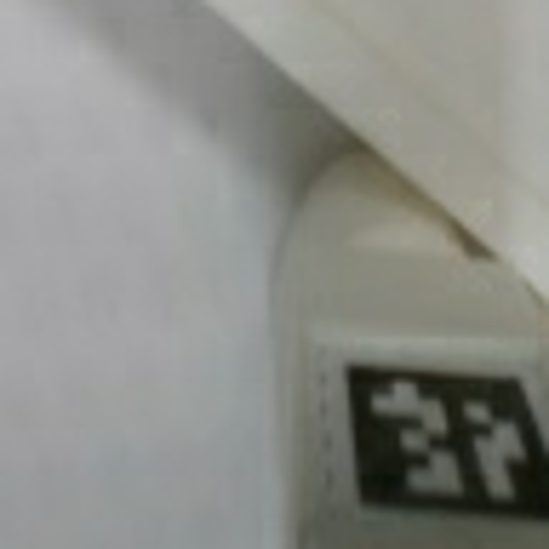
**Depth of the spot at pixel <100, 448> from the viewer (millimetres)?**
157 mm

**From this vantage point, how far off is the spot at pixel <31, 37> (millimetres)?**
145 mm

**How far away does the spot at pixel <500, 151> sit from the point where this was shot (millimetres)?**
123 mm

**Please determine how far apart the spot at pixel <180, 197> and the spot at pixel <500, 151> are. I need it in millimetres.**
54 mm

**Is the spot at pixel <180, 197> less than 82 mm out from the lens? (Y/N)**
N

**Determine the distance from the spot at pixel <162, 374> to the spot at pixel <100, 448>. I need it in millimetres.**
13 mm

